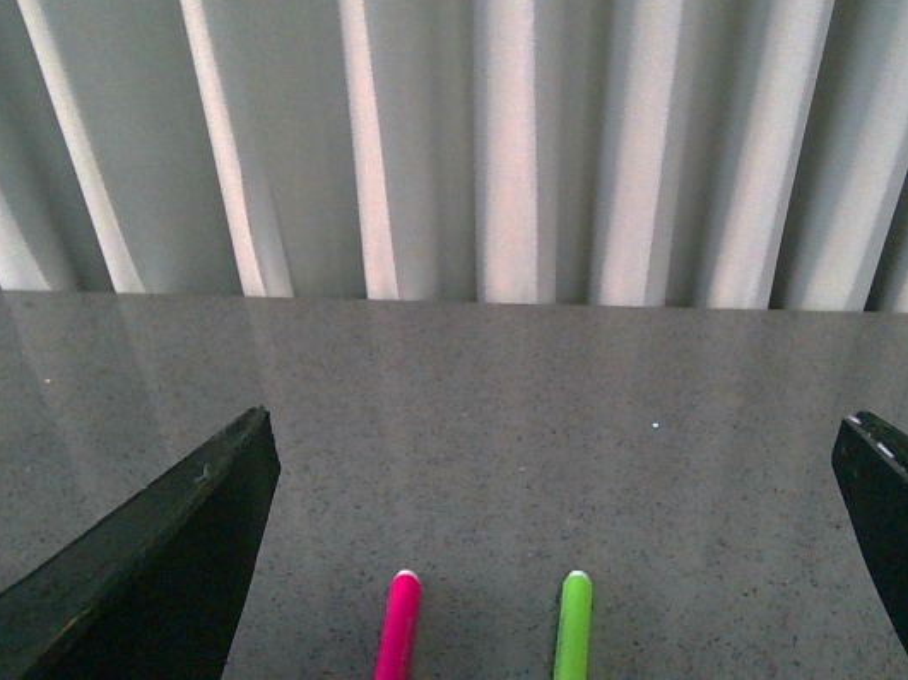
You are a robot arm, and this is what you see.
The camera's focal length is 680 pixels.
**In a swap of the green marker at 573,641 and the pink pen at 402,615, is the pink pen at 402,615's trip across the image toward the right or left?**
right

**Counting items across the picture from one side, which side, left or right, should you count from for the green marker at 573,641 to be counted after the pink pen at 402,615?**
left

